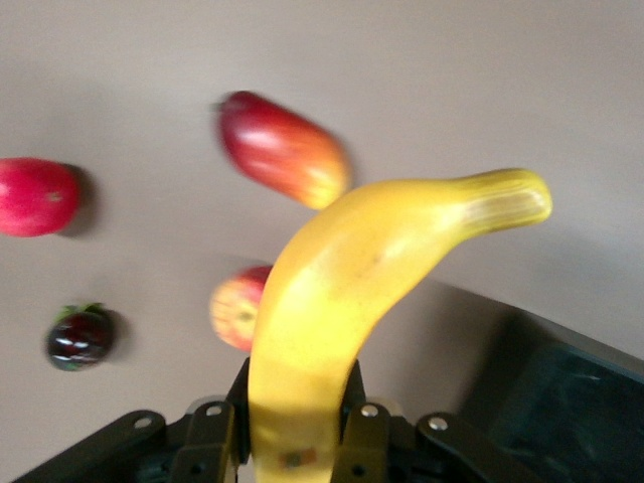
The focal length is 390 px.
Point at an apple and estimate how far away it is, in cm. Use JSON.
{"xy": [236, 306], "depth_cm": 31.3}
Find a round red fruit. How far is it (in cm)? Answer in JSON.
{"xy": [36, 195], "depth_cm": 33.3}
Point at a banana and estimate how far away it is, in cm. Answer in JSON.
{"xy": [341, 291], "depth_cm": 11.6}
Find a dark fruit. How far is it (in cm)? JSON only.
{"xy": [81, 335], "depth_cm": 36.8}
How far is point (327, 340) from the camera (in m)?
0.119
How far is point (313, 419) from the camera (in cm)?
12.4
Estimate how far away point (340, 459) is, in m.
0.089
